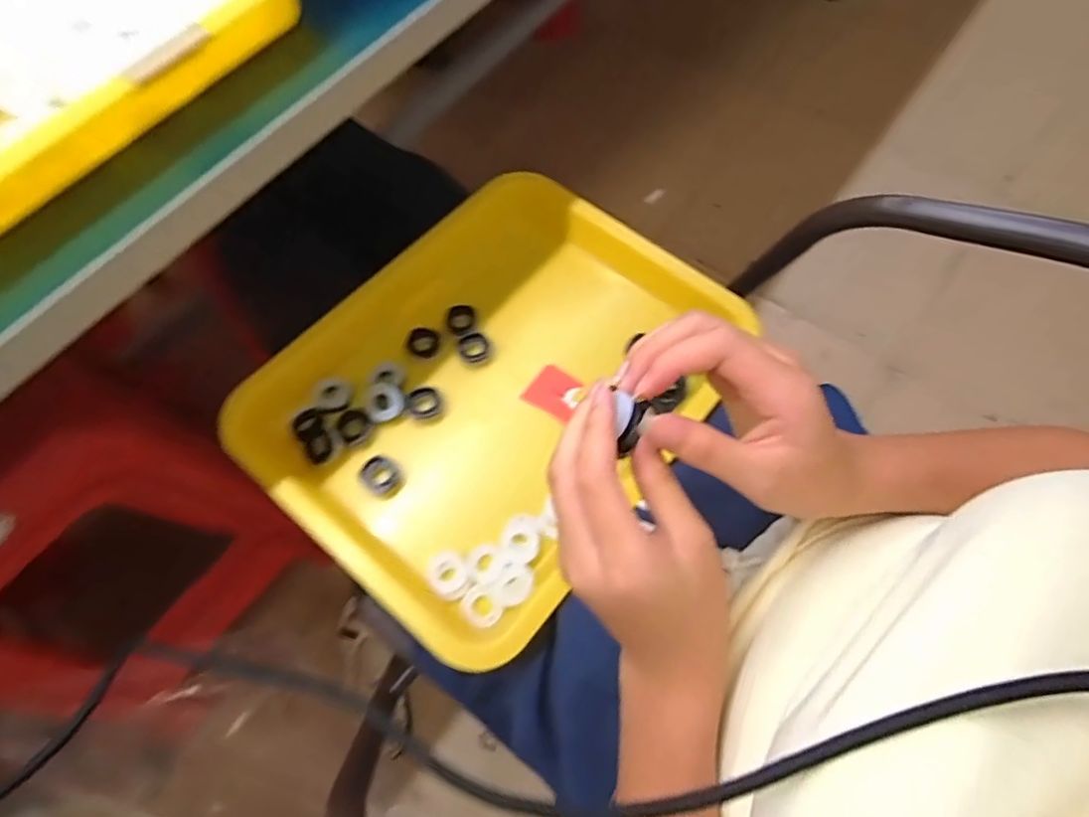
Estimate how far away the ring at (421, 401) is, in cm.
41.6
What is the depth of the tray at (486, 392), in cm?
42.2
